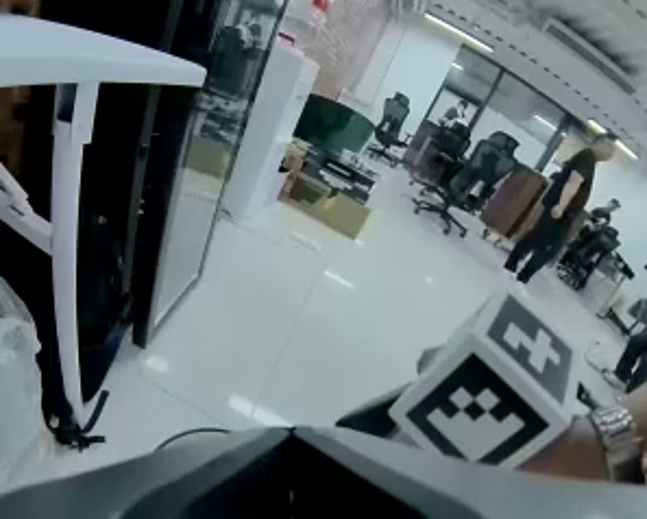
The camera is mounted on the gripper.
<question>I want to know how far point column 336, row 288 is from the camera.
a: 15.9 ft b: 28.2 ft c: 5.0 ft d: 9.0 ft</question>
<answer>c</answer>
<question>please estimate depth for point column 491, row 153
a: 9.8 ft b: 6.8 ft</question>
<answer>a</answer>
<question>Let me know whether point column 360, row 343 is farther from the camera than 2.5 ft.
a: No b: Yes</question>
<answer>b</answer>
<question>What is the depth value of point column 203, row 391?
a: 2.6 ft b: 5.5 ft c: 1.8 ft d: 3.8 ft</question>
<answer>a</answer>
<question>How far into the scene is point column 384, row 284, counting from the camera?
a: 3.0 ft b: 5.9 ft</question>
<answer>b</answer>
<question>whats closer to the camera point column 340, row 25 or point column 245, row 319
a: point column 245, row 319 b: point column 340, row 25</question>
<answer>a</answer>
